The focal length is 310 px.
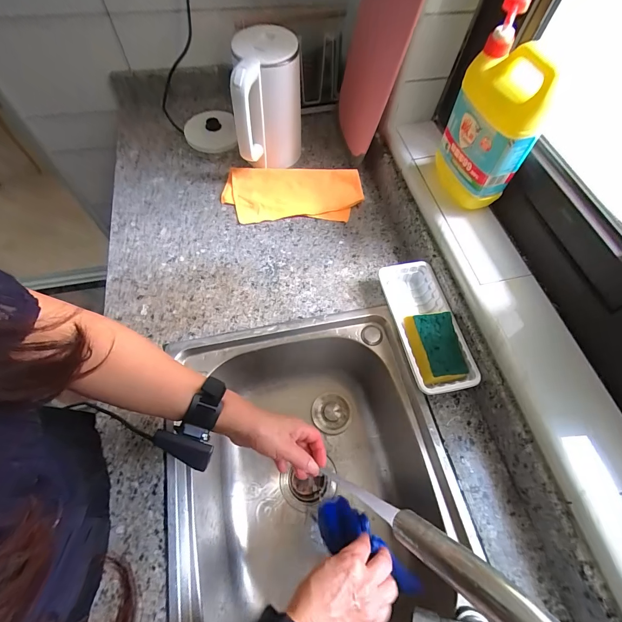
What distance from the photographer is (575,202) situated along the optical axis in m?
0.44

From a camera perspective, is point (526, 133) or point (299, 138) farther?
point (299, 138)

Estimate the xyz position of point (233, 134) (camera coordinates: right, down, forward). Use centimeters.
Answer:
(-18.0, -40.9, 72.9)

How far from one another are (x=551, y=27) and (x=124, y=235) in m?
0.79

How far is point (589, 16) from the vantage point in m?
0.49

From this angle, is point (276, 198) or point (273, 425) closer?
point (273, 425)

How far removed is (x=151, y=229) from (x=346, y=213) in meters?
0.40

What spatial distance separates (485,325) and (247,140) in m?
0.55

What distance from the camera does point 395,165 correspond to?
0.65 metres

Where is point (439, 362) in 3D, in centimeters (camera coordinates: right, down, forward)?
(19.5, 7.9, 48.3)

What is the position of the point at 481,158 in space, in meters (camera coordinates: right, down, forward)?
(0.259, -0.231, 0.482)

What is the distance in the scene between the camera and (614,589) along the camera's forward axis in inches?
13.85

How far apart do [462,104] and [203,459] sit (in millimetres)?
618

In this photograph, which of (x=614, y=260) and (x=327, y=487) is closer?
(x=614, y=260)

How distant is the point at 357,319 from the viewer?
1.856ft

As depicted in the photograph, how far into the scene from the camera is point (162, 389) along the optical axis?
34.5 centimetres

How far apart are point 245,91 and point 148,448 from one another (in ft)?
2.01

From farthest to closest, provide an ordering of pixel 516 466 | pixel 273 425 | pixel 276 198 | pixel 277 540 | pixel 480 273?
pixel 276 198 → pixel 277 540 → pixel 480 273 → pixel 516 466 → pixel 273 425

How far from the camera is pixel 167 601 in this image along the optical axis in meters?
0.38

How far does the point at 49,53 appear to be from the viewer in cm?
66.7

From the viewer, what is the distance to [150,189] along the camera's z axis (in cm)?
66.7

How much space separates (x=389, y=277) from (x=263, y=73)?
42.1 cm

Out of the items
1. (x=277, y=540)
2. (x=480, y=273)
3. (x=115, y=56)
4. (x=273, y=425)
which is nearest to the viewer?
(x=273, y=425)
